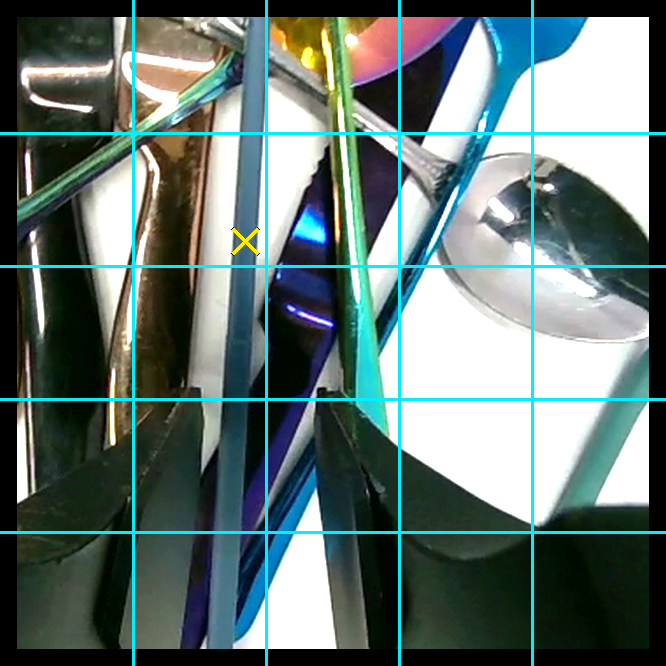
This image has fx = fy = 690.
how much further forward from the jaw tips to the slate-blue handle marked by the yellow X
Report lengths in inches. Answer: Roughly 1.0 inches ahead of the tips.
